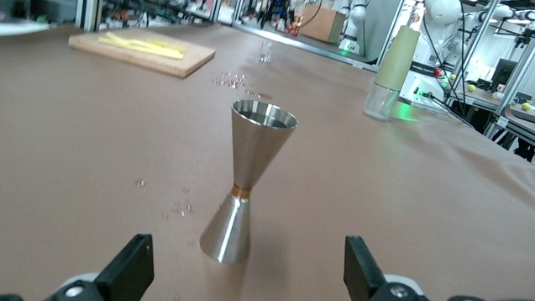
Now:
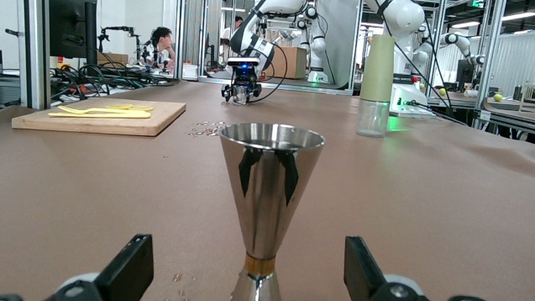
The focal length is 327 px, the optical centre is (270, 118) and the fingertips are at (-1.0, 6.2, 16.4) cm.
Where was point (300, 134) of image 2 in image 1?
[284, 115]
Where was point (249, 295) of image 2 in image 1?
[229, 208]
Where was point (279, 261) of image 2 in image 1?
[254, 194]
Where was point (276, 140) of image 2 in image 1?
[268, 115]
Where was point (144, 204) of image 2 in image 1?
[168, 135]
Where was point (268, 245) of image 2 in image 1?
[247, 178]
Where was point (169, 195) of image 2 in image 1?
[188, 132]
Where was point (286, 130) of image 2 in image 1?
[276, 110]
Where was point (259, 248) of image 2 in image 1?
[242, 179]
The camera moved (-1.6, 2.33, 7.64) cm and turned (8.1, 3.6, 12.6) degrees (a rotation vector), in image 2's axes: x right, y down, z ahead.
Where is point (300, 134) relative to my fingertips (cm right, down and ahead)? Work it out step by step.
Same point in image 1: (284, 115)
Lens distortion: small
Without the rotation = (284, 115) rotated by (-8.1, -3.6, -12.6) degrees = (268, 160)
Shift in x = 268 − 300 = -32 px
Pixels from centre = 268 − 270 = -2 px
Depth = (focal length × move right − pixels from centre × move ahead) ÷ shift = (327 × (-1.6) − (-2) × 7.64) ÷ (-32) = (-523.2 − (-15.28)) ÷ (-32) = -507.92 ÷ (-32) = 15.9 cm
Right of the camera = (x − centre x) × depth ÷ focal length = (300 − 270) × 15.9 ÷ 327 = 1.5 cm
Down from the camera = (y − centre y) × depth ÷ focal length = (134 − 118) × 15.9 ÷ 327 = 0.8 cm
From the fingertips = (right, down, depth) − fingertips = (1.5, 0.8, 15.9) − (-1.0, 6.2, 16.4) = (2.5, -5.4, -0.5) cm
Between the fingers? no
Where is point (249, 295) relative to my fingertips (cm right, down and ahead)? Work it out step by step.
Same point in image 1: (229, 208)
Lens distortion: small
Without the rotation = (229, 208) rotated by (-8.1, -3.6, -12.6) degrees = (233, 270)
Shift in y = 270 − 295 = -25 px
Pixels from centre = 270 − 118 = 152 px
Depth = (focal length × move down − pixels from centre × move ahead) ÷ shift = (327 × 2.33 − 152 × 7.64) ÷ (-25) = (761.91 − 1161.28) ÷ (-25) = -399.37 ÷ (-25) = 16.0 cm
Right of the camera = (x − centre x) × depth ÷ focal length = (249 − 270) × 16.0 ÷ 327 = -1.0 cm
Down from the camera = (y − centre y) × depth ÷ focal length = (295 − 118) × 16.0 ÷ 327 = 8.7 cm
From the fingertips = (right, down, depth) − fingertips = (-1.0, 8.7, 16.0) − (-1.0, 6.2, 16.4) = (0.0, 2.5, -0.4) cm
Between the fingers? no
